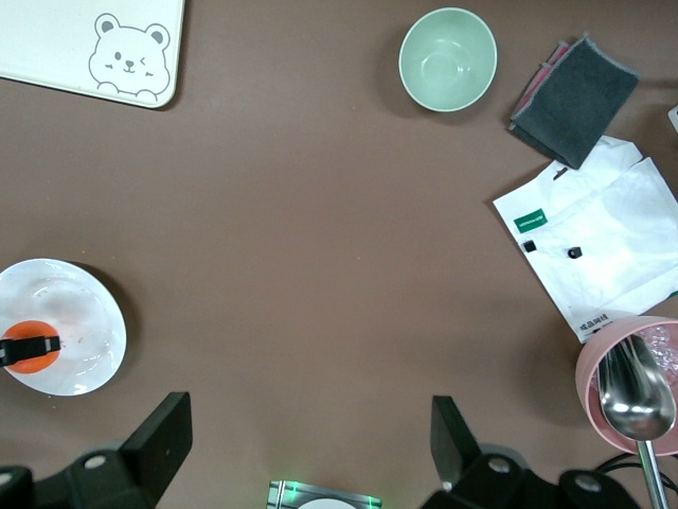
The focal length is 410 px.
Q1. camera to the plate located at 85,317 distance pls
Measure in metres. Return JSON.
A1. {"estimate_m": 0.647}

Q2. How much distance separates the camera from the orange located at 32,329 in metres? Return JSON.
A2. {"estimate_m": 0.609}

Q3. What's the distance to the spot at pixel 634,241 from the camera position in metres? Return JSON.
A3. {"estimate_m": 0.585}

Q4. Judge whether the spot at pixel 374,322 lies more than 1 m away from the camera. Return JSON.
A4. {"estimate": false}

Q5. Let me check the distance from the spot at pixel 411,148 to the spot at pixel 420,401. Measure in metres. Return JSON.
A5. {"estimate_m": 0.395}

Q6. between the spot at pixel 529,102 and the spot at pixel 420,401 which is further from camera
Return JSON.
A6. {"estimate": "spot at pixel 420,401"}

